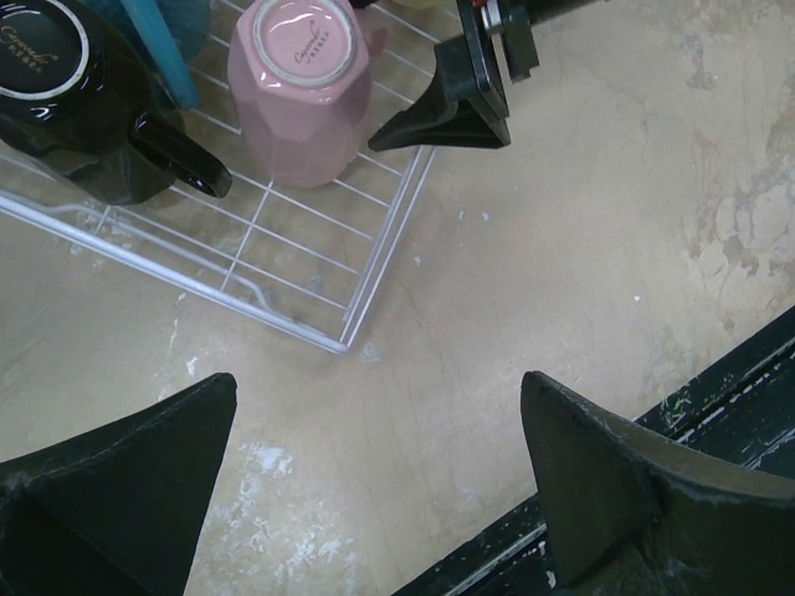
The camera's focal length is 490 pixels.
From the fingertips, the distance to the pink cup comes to 17.3 cm.
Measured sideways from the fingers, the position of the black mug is 13.3 cm to the left.
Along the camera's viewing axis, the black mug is 21.2 cm out.
